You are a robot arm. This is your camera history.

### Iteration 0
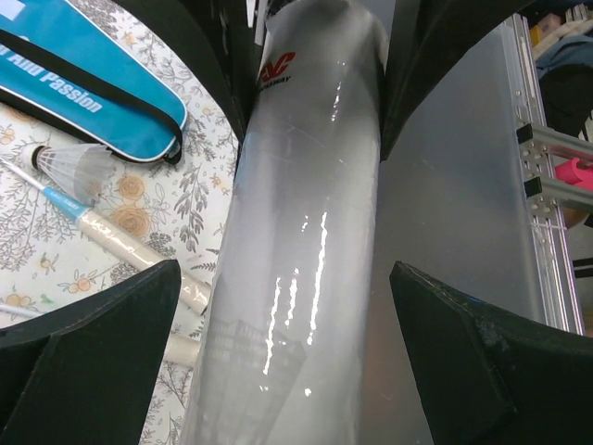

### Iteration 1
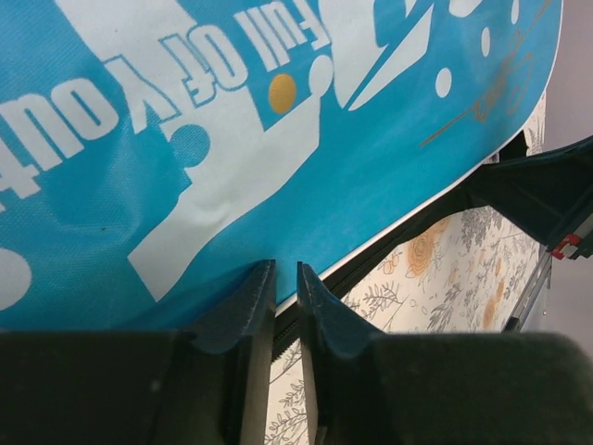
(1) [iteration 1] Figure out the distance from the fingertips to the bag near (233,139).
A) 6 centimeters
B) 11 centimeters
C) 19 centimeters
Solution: A
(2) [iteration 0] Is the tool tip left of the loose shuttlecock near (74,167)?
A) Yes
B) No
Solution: B
